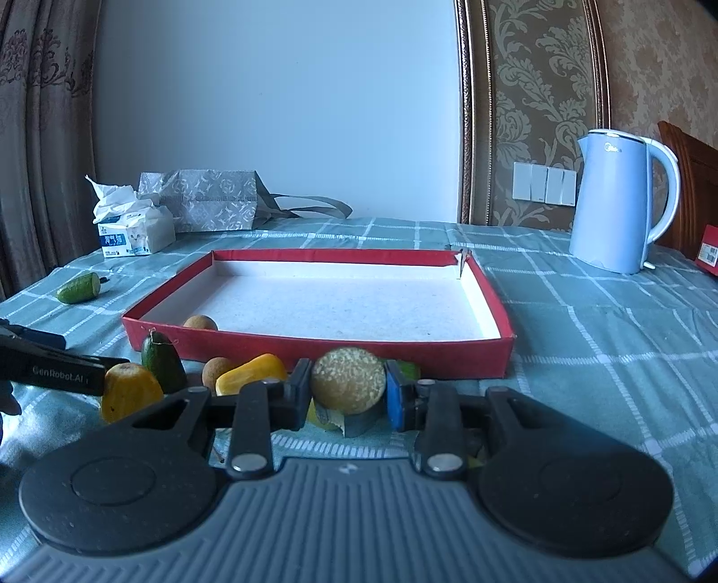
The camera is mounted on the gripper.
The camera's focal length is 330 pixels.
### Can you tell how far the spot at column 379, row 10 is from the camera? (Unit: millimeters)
633mm

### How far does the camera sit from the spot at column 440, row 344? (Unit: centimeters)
21.1cm

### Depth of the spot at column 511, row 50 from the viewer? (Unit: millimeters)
577mm

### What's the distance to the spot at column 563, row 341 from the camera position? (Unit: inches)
10.2in

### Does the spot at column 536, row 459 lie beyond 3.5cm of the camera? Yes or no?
Yes

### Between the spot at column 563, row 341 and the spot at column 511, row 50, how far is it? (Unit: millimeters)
715mm

